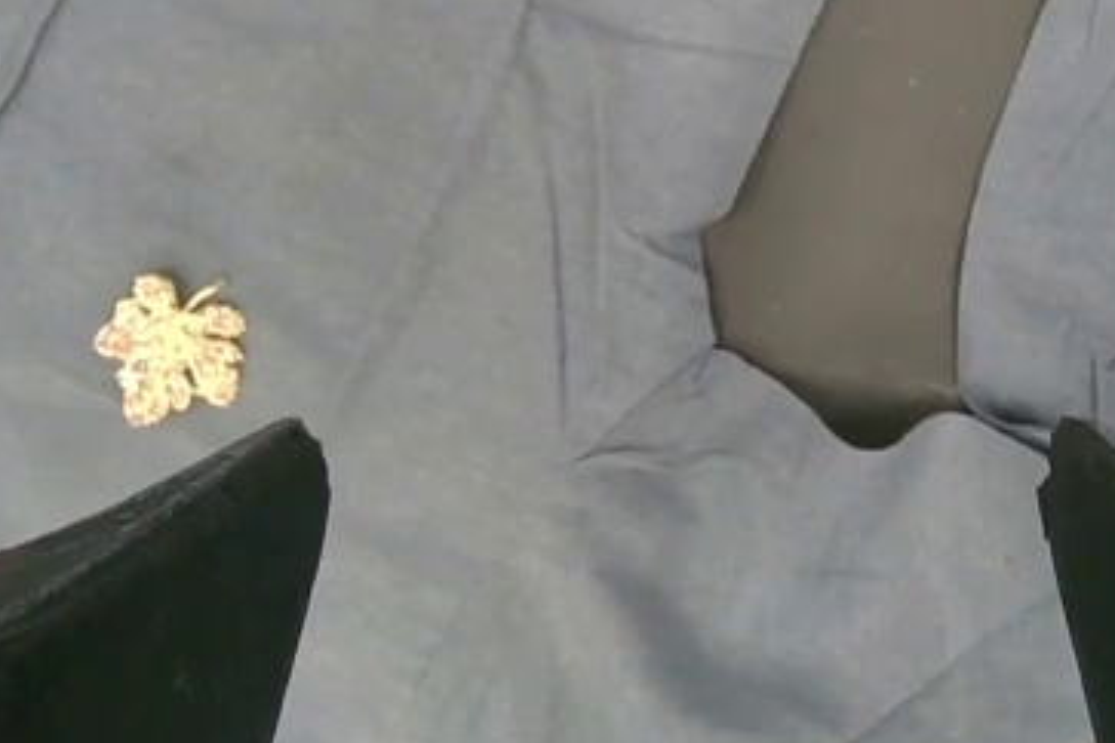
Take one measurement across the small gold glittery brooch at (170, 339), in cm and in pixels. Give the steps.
True size ~ 3.8 cm
Edge pixels: (154, 274), (188, 408)
Size in pixels = sqrt((188 - 154)**2 + (408 - 274)**2) = 138 px
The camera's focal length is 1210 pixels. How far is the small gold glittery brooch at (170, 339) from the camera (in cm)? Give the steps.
Distance = focal length * true size / size in pixels = 1210 * 3.8 / 138 = 33.3 cm
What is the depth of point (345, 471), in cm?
33.1
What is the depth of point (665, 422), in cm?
32.4
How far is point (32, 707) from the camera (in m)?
0.083
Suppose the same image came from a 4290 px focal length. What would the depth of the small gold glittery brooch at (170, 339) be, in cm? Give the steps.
Distance = focal length * true size / size in pixels = 4290 * 3.8 / 138 = 118.1 cm
